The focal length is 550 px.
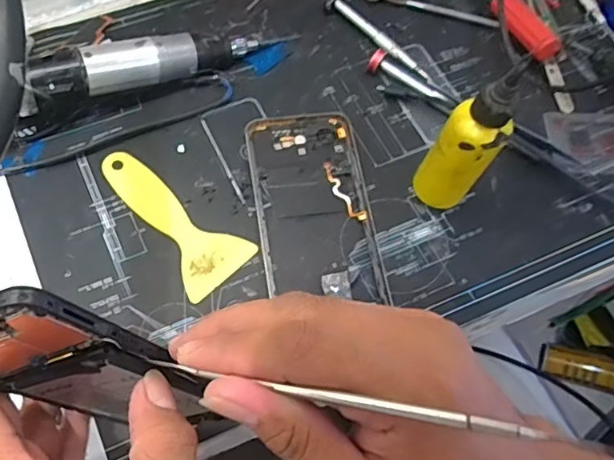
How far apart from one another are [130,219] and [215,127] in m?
0.094

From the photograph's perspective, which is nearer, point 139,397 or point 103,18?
point 139,397

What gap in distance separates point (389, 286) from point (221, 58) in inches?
8.20

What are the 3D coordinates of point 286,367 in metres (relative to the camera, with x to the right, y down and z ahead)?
(-0.007, 0.045, 0.179)

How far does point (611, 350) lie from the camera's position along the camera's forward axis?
1044 mm

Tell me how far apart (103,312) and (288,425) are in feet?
0.642

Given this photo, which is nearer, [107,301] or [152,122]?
[107,301]

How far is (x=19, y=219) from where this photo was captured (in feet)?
1.156

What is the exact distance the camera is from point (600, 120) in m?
0.453

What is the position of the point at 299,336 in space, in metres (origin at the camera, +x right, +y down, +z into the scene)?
(-0.003, 0.035, 0.182)

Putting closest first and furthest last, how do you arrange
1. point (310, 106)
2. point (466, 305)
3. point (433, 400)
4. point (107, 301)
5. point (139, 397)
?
point (433, 400) < point (139, 397) < point (107, 301) < point (466, 305) < point (310, 106)

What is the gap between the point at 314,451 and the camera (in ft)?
0.601

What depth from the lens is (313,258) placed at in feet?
1.220

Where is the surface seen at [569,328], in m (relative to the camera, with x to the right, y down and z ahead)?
(0.482, 0.187, 1.101)

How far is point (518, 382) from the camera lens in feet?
1.942

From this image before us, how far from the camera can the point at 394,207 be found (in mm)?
398

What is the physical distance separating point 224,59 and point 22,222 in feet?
0.621

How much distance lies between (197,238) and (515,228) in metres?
0.217

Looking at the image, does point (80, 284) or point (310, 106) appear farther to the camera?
point (310, 106)

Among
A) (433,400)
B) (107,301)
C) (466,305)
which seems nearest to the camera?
(433,400)

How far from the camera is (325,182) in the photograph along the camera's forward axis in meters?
0.395

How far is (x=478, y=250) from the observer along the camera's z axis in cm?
39.1

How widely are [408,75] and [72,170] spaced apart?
25.8cm
